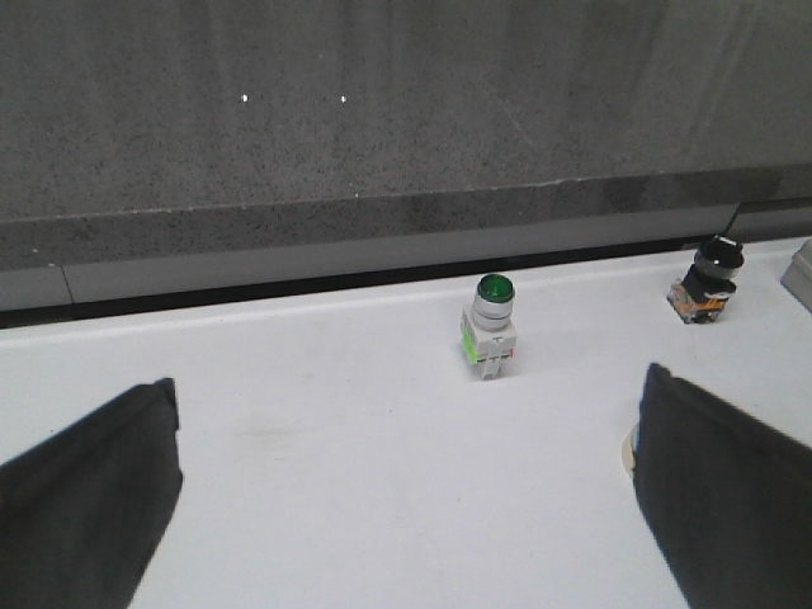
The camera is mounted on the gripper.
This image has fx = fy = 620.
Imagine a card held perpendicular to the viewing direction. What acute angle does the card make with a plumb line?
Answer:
44°
